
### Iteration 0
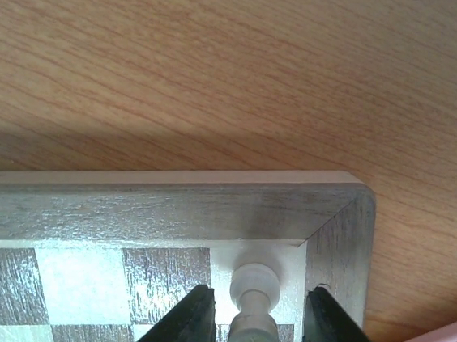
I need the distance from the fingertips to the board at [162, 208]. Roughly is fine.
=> Roughly 4 cm.

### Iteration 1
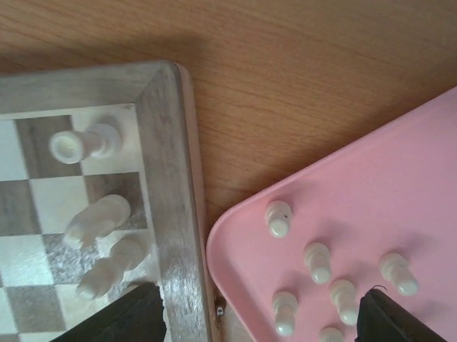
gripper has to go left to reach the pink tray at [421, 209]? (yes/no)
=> No.
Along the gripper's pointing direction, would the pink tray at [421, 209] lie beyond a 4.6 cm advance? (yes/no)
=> Yes.
